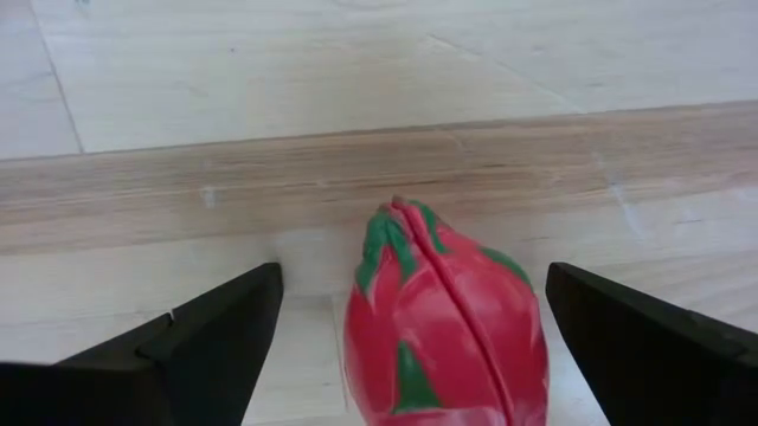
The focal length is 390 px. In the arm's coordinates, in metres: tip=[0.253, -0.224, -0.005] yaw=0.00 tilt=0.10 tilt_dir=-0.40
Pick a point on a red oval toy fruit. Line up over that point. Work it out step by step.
Red oval toy fruit: at (445, 350)
Where the gripper would land: (417, 283)
Gap right in the picture ~ -0.002 m
Gap up in the picture ~ 0.008 m (as if seen from straight overhead; perspective puts the point's pixel below the landing spot)
Picture right, in the arm's axes = (cos(yaw), sin(yaw)) = (cos(0.00), sin(0.00)) = (1.000, 0.000)
Picture up, in the arm's axes = (-sin(yaw), cos(yaw)) = (0.000, 1.000)
Move = gap right * picture right + gap up * picture up = -0.002 * (1.000, 0.000) + 0.008 * (0.000, 1.000) = (-0.002, 0.008) m
Goal = tip + move = (0.253, -0.224) + (-0.002, 0.008) = (0.251, -0.216) m
Distance to move = sqrt((-0.002)**2 + 0.008**2) = 0.008 m
Lined up to begin with (within 0.02 m)? 0.008 < 0.02, so yes
